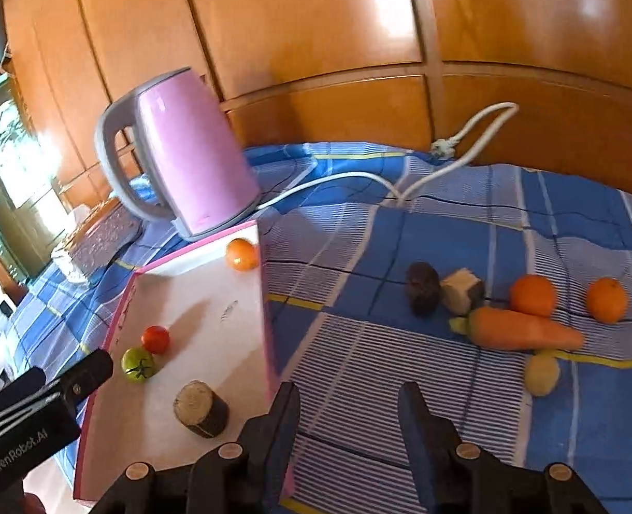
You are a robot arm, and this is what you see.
[request] I need the actual distance from point 347,31 to point 272,281, not the on-screen one. (in centimetres) Round it.
[reply] 37 cm.
[request] Determine the distance from point 118,89 to point 594,129. (in centimetres) Round it.
[reply] 97 cm.
[request] Between point 340,456 and point 441,114, how far is it? (in centimetres) Round it.
[reply] 45 cm.
